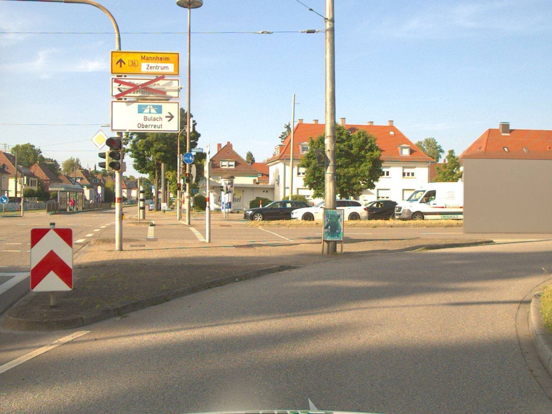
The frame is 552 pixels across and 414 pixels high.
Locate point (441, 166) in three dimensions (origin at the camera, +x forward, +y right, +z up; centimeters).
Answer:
(6023, 1770, 415)

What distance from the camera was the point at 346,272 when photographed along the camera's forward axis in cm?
1220

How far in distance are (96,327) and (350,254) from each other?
10.6 metres

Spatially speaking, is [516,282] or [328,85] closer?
[516,282]

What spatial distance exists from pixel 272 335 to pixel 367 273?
247 inches

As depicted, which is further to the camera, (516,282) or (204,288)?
(516,282)

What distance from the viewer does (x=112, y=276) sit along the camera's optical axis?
9.84m

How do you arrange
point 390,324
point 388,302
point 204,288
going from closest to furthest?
point 390,324 → point 388,302 → point 204,288

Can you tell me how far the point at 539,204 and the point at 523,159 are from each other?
24.2 metres

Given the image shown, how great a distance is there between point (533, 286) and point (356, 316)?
5121mm

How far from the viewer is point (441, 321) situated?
7481 mm

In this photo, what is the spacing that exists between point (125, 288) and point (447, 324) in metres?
4.77

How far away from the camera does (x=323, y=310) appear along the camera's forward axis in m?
7.90

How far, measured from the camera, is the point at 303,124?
3010 inches

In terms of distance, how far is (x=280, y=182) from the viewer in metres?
71.7

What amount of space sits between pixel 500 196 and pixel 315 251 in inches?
2005

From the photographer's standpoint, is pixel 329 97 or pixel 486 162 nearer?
pixel 329 97

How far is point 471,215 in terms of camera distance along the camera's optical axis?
36588 mm

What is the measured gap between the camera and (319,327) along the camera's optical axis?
6886 millimetres

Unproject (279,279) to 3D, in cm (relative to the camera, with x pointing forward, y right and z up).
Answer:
(1074, 6, -134)

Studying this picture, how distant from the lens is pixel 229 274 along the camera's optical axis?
1058cm

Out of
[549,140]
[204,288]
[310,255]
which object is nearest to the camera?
[204,288]

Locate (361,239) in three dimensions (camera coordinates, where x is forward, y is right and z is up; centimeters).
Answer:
(2069, 314, -116)
